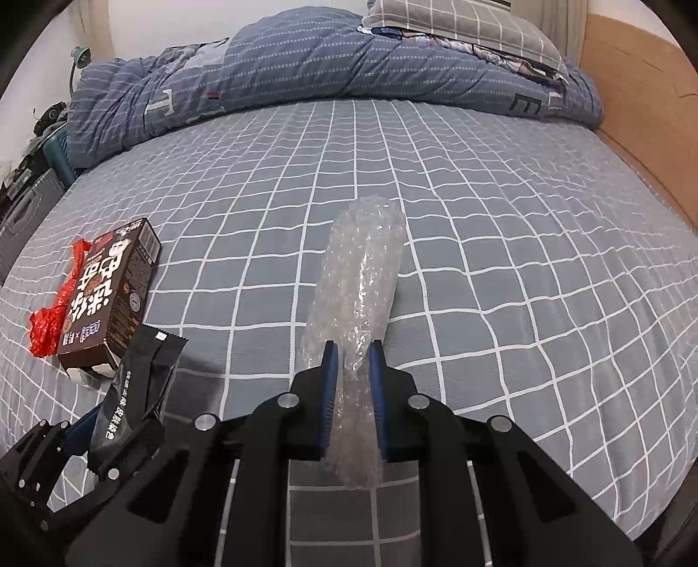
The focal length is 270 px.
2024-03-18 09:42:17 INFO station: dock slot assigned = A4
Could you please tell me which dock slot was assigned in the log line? A4
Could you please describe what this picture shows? A gripper's dark jaws reach over a bed with a grey checked sheet, where a bubble-wrapped item, a dark box and some small packets lie near a folded blue quilt and a pillow.
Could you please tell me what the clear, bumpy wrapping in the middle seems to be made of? Clear plastic
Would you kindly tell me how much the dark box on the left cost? Sorry, I can't tell its price.
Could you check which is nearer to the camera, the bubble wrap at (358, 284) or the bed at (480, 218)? bubble wrap
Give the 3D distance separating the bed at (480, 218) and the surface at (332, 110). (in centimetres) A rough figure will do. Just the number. 48
